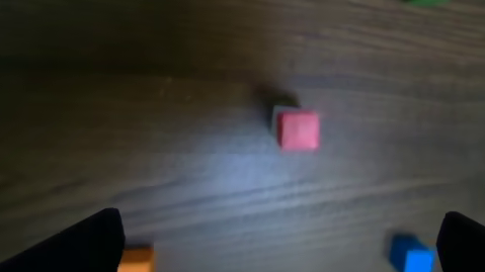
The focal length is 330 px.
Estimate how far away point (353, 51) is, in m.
0.29
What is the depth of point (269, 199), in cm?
28.1
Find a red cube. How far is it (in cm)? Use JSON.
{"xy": [299, 129], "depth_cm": 24.2}
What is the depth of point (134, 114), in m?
0.26
